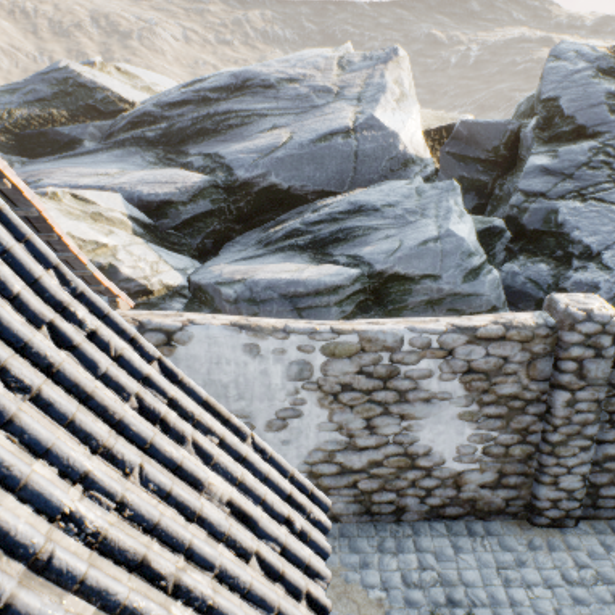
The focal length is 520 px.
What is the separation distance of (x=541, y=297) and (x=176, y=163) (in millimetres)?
12449

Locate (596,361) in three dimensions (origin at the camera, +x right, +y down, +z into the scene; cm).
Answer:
(354, 64, 615)

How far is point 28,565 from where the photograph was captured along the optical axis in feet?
6.78

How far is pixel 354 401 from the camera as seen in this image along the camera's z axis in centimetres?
668

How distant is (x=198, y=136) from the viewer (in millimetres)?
18267

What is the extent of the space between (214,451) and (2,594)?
4.29ft

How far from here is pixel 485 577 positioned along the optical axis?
6.59 meters

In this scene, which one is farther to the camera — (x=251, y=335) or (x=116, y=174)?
(x=116, y=174)

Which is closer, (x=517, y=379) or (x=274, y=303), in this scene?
(x=517, y=379)

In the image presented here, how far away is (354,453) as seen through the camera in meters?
6.99

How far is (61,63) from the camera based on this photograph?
22.3 metres

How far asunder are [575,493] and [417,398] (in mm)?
2611

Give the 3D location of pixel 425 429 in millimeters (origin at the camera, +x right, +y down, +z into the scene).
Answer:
(1562, 1559, 6807)

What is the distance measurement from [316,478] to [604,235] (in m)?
7.42

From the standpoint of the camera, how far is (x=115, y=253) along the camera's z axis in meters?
11.9

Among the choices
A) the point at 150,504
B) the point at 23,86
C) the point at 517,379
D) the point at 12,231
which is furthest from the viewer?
the point at 23,86

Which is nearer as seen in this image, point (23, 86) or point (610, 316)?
point (610, 316)

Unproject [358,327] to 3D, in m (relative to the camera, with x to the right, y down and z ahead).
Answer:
(0.64, 0.22, 6.35)

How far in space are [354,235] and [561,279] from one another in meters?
4.47

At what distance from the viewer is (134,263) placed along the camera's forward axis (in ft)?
39.3

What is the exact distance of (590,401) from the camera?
6.39 meters

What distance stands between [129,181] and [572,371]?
12342 millimetres

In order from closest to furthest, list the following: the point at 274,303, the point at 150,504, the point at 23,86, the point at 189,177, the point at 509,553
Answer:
the point at 150,504 → the point at 509,553 → the point at 274,303 → the point at 189,177 → the point at 23,86
